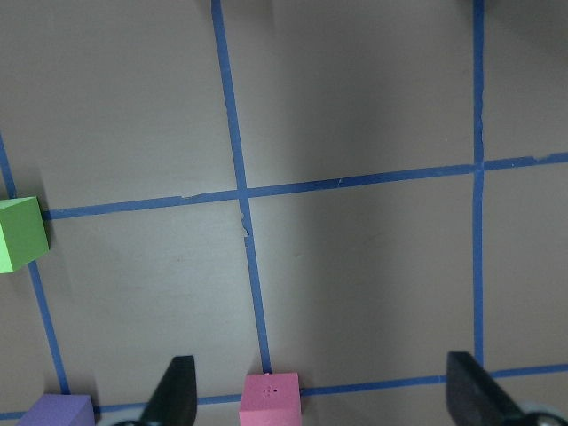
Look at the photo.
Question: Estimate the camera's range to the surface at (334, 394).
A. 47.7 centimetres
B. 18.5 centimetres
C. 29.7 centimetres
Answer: A

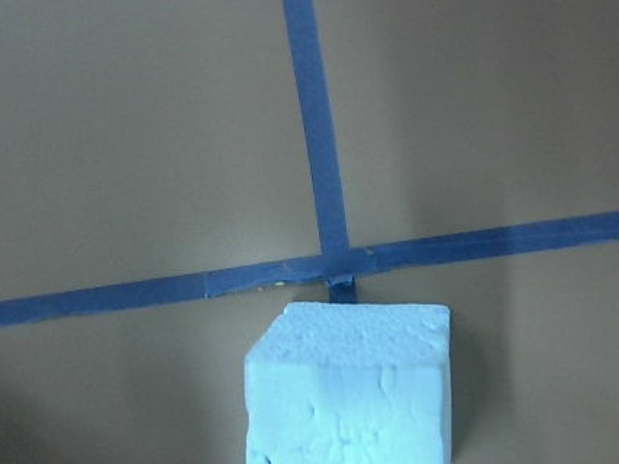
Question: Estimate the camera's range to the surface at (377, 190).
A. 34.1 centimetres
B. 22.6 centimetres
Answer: B

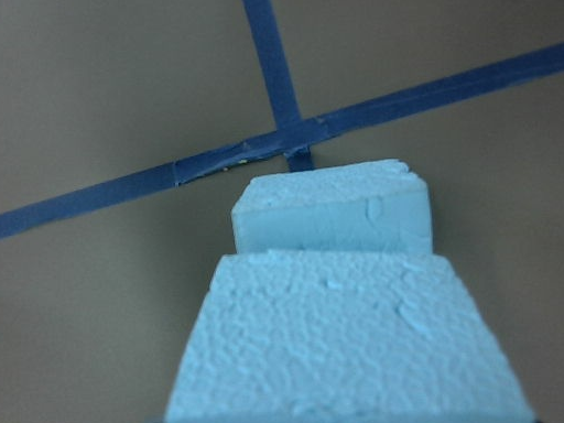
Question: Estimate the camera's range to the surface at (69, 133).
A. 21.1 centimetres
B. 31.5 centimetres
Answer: A

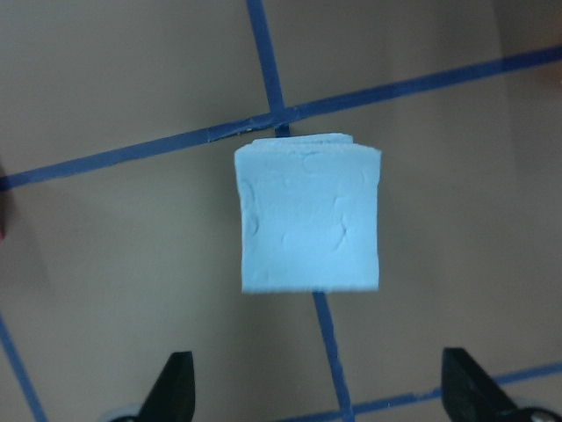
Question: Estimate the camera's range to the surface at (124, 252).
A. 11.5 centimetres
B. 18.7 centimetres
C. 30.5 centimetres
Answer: C

